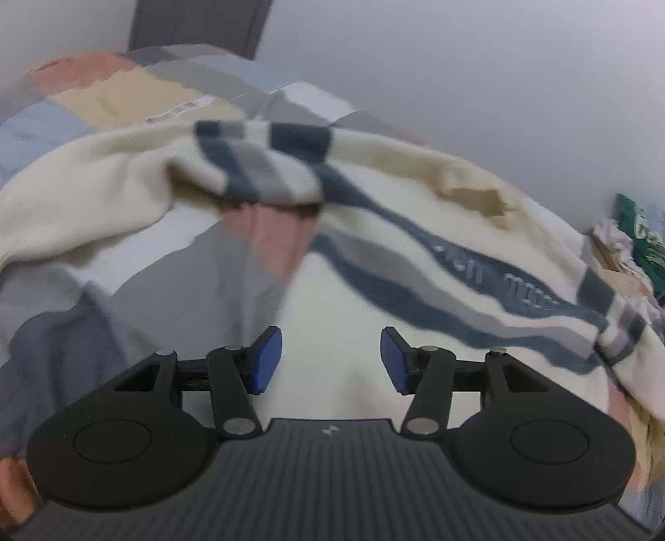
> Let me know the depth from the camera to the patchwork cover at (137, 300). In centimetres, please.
Looks like 20.3 cm.
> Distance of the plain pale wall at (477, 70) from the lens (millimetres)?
Looks like 900 mm.
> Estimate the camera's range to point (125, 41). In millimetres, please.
The camera is 1208 mm from point (125, 41).
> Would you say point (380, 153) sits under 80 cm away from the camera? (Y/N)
Y.
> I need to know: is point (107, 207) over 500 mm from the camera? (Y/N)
N.
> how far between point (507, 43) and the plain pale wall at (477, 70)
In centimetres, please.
roughly 17.8 cm
